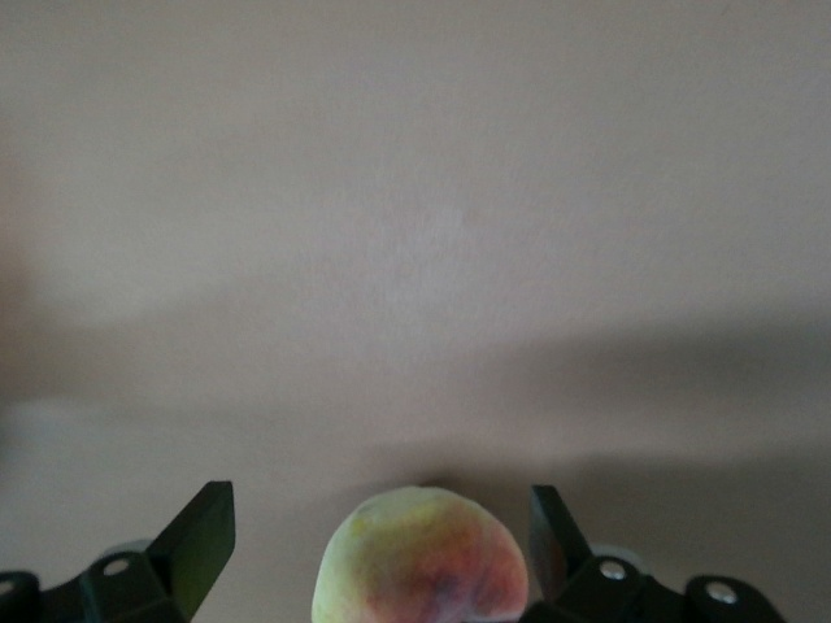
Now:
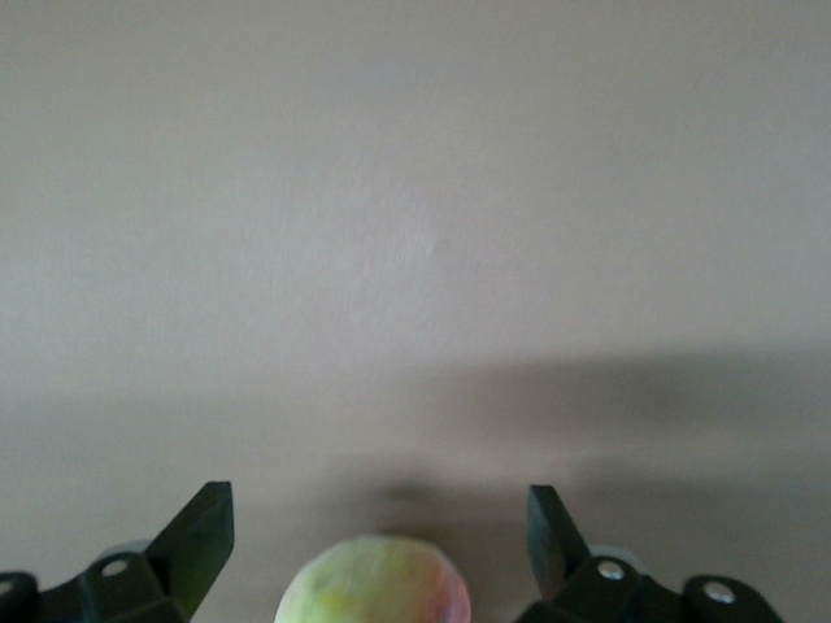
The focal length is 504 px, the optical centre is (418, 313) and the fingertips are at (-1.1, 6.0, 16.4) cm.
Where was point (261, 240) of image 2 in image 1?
[296, 229]
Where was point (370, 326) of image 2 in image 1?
[407, 303]
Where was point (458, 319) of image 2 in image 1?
[493, 288]
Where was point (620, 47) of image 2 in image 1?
out of view
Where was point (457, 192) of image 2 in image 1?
[481, 159]
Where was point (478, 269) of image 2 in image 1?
[509, 235]
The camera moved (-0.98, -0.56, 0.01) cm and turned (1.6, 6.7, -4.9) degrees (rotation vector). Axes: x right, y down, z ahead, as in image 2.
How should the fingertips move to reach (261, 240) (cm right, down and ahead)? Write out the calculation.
Match in image 1: (296, 229)
Lens distortion: small
Without the rotation = (296, 229) rotated by (-1.6, -6.7, 4.9) degrees = (240, 228)
Disparity in x = 240 - 261 = -21 px
Pixels from centre = 240 - 418 = -178 px
Depth = (focal length · move right - pixels from centre · move ahead) / disparity = (504 · (-0.98) - (-178) · 0.01) / (-21) = (-493.92 - (-1.78)) / (-21) = -492.14 / (-21) = 23.4 cm
Right of the camera = (x - centre x) · depth / focal length = (261 - 418) · 23.4 / 504 = -7.3 cm
Down from the camera = (y - centre y) · depth / focal length = (240 - 313) · 23.4 / 504 = -3.4 cm
From the fingertips = (right, down, depth) - fingertips = (-7.3, -3.4, 23.4) - (-1.1, 6.0, 16.4) = (-6.2, -9.4, 7.0) cm
Between the fingers? no
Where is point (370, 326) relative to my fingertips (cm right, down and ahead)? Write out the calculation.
Match in image 1: (407, 303)
Lens distortion: small
Without the rotation = (407, 303) rotated by (-1.6, -6.7, 4.9) degrees = (348, 314)
Disparity in x = 348 - 370 = -22 px
Pixels from centre = 348 - 418 = -70 px
Depth = (focal length · move right - pixels from centre · move ahead) / disparity = (504 · (-0.98) - (-70) · 0.01) / (-22) = (-493.92 - (-0.7)) / (-22) = -493.22 / (-22) = 22.4 cm
Right of the camera = (x - centre x) · depth / focal length = (370 - 418) · 22.4 / 504 = -2.1 cm
Down from the camera = (y - centre y) · depth / focal length = (326 - 313) · 22.4 / 504 = 0.6 cm
From the fingertips = (right, down, depth) - fingertips = (-2.1, 0.6, 22.4) - (-1.1, 6.0, 16.4) = (-1.0, -5.4, 6.0) cm
Between the fingers? no
